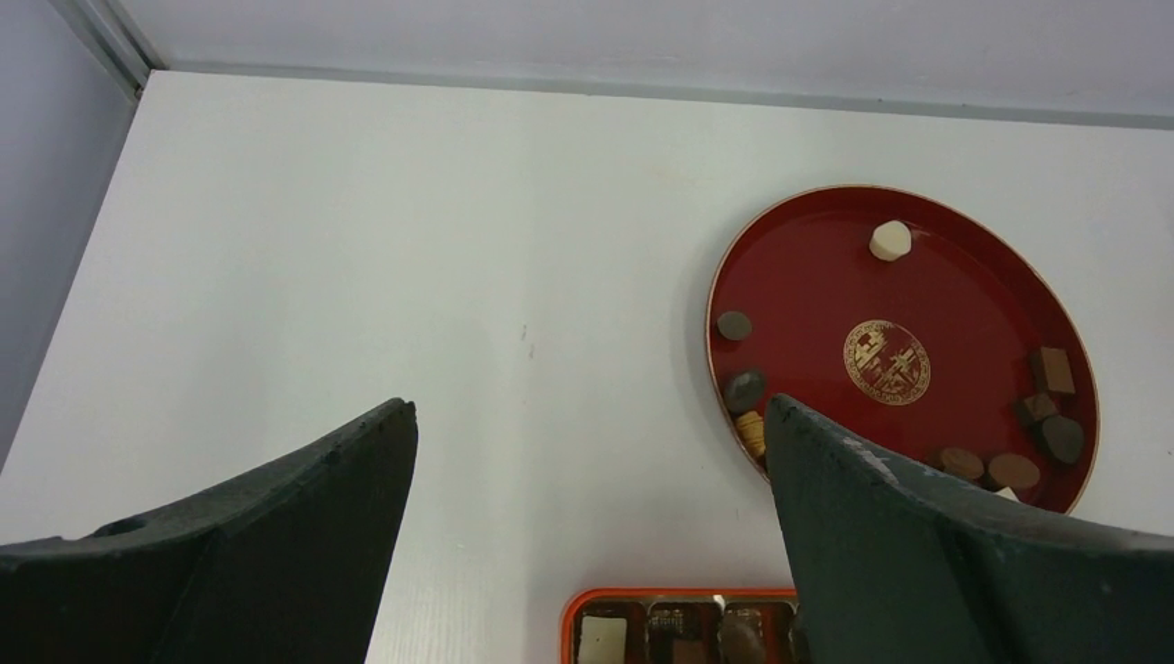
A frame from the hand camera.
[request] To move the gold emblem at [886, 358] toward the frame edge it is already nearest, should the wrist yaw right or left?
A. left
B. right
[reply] A
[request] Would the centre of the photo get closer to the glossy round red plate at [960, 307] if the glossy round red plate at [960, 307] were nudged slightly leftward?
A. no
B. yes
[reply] B
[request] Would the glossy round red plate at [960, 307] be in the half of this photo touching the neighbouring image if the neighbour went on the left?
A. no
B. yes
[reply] A
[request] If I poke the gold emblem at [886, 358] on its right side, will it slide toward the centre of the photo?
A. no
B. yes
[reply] B
